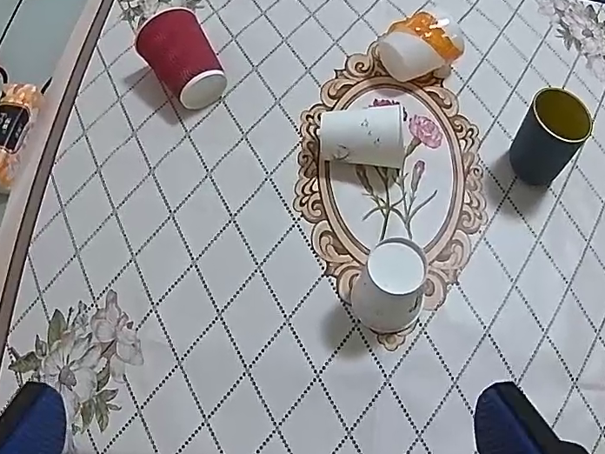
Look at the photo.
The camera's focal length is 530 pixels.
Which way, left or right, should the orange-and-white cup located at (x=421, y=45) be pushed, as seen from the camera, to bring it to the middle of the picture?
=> Left.
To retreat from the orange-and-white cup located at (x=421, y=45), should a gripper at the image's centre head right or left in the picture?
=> Left.
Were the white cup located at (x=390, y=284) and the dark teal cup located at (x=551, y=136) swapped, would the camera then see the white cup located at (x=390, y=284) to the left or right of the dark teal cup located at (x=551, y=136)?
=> Right.
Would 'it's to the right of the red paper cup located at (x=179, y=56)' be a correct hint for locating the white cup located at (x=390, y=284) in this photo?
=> Yes.
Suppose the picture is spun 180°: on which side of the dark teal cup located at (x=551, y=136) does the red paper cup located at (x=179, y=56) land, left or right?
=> Right.
